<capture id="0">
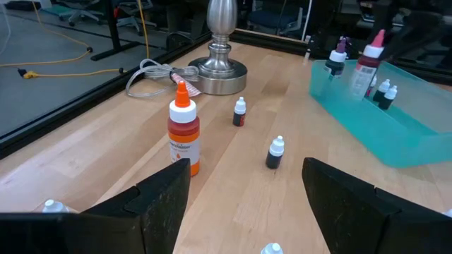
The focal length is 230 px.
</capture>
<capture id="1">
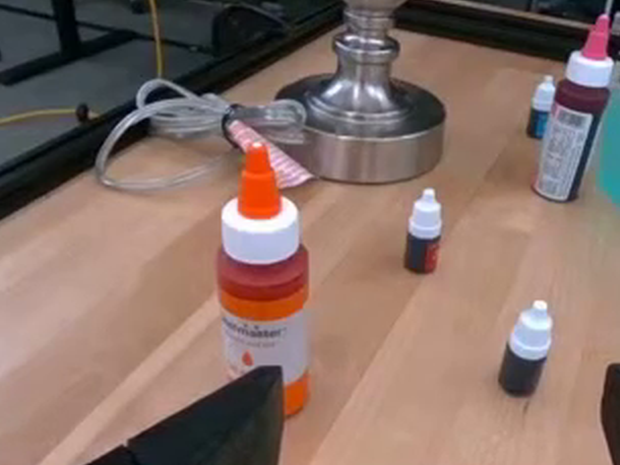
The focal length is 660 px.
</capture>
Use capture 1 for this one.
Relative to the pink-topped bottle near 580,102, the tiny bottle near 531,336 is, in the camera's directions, 0.06 m to the left, 0.14 m down and 0.12 m back.
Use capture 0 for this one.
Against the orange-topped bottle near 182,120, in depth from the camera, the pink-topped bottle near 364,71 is farther.
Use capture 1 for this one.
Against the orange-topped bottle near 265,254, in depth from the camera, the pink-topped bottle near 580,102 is farther.
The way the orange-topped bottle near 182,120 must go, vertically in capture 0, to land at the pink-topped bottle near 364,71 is up.
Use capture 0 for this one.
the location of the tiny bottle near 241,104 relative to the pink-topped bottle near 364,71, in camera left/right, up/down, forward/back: 0.21 m to the left, 0.06 m down and 0.02 m back
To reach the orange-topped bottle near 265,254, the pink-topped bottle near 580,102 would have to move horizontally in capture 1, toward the left.
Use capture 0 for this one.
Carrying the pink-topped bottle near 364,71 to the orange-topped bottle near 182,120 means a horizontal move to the left in the frame.
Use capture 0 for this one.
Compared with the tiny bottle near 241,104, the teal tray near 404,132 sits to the right in the photo.
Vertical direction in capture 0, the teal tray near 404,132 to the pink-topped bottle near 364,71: up.
